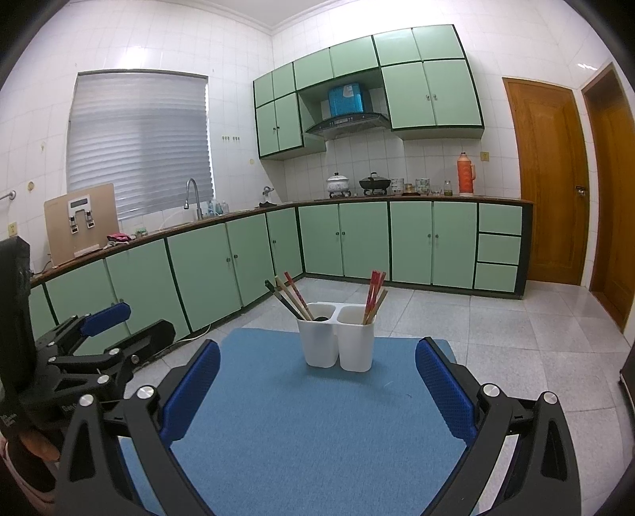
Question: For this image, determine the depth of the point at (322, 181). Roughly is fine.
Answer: About 2.7 m.

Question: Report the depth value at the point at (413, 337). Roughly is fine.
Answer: About 1.4 m.

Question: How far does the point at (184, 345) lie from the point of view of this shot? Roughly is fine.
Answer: About 1.5 m.

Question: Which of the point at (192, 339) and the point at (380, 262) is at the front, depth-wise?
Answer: The point at (192, 339).

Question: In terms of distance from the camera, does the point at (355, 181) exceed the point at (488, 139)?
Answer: Yes.

